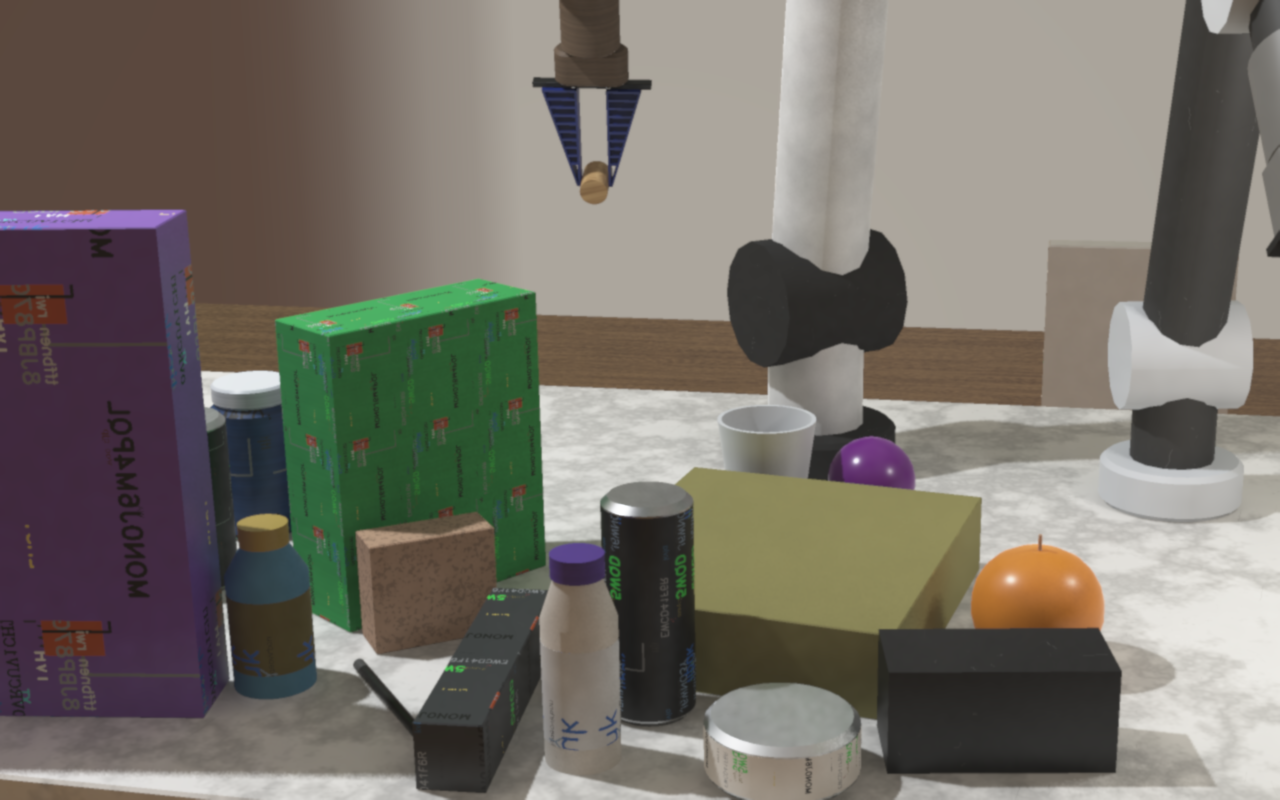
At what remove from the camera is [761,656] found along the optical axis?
1.04 m

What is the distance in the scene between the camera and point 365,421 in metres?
1.14

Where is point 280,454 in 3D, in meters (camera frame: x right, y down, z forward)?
(-0.266, 0.040, 1.317)

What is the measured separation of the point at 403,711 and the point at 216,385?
0.38 metres

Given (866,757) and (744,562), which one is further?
(744,562)

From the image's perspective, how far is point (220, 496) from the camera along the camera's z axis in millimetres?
1218

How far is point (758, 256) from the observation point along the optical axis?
1409 millimetres

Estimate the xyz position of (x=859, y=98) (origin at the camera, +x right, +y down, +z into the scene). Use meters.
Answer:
(0.166, -0.229, 1.349)

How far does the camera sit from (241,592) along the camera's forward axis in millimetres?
1053

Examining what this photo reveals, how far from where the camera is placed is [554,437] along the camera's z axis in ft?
5.13

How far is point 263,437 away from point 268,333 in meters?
4.52

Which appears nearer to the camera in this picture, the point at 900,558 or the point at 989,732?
the point at 989,732

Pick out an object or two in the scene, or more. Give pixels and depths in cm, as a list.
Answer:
- can (782, 743): 92.7 cm
- bottle (269, 612): 105.5 cm

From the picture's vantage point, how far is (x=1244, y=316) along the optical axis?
131.2cm

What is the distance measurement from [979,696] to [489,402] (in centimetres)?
41.1

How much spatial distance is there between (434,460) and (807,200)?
15.10 inches

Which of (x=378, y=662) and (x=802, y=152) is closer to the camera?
(x=378, y=662)

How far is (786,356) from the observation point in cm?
140.5
